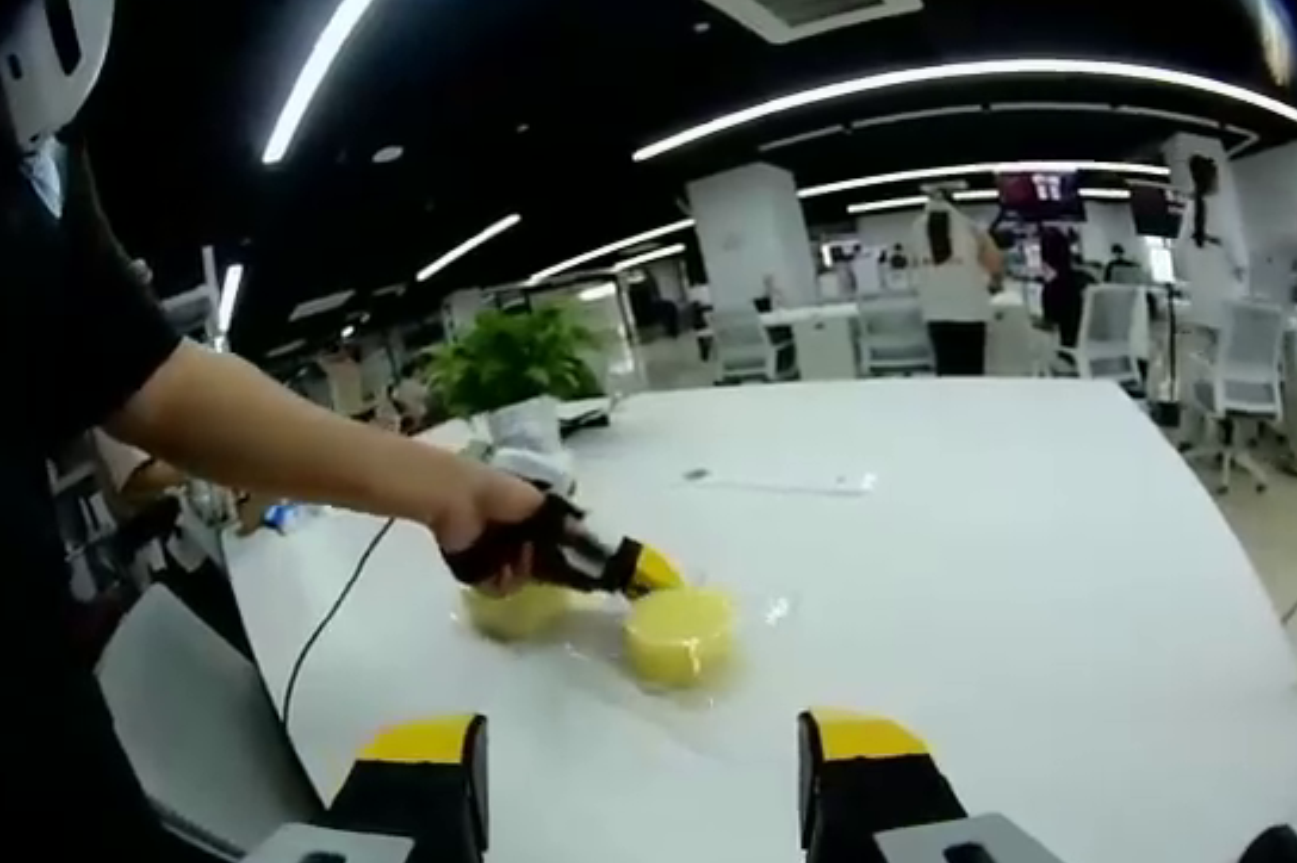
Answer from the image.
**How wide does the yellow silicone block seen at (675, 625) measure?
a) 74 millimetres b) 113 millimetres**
a

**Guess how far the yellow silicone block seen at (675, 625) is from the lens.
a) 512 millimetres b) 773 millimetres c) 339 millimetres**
c

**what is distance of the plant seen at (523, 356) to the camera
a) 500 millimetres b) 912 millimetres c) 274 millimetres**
b

